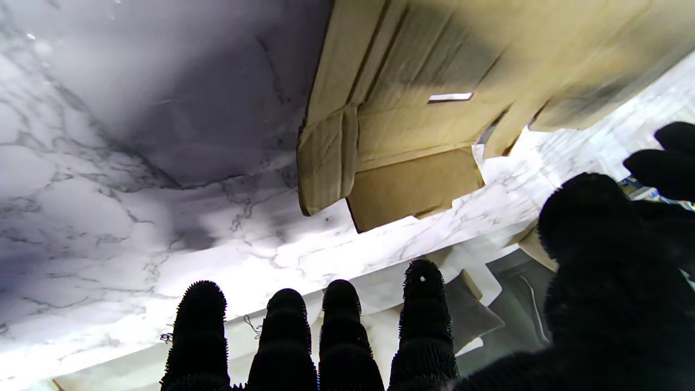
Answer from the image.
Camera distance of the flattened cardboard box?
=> About 11.3 cm
